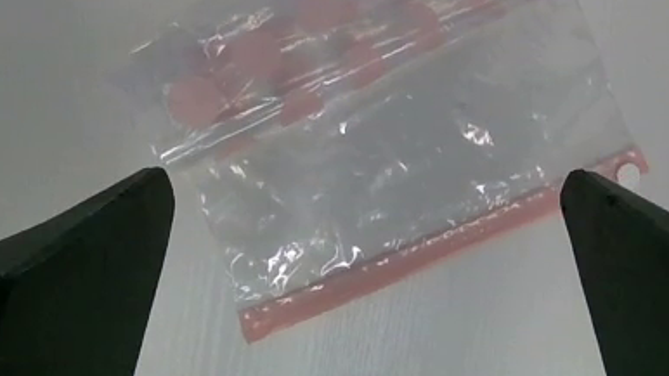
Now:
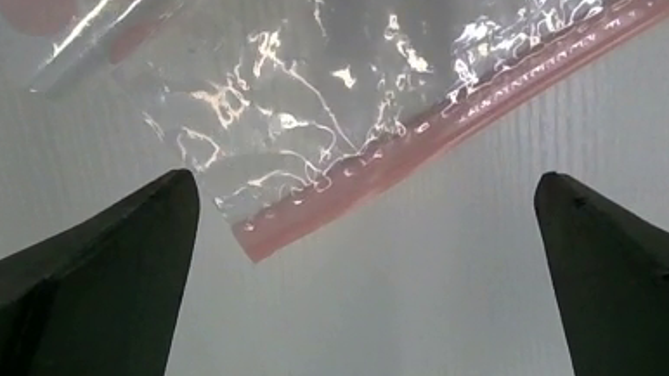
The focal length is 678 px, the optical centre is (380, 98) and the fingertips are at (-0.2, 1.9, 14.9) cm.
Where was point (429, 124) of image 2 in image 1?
[388, 260]
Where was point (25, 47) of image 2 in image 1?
[173, 131]
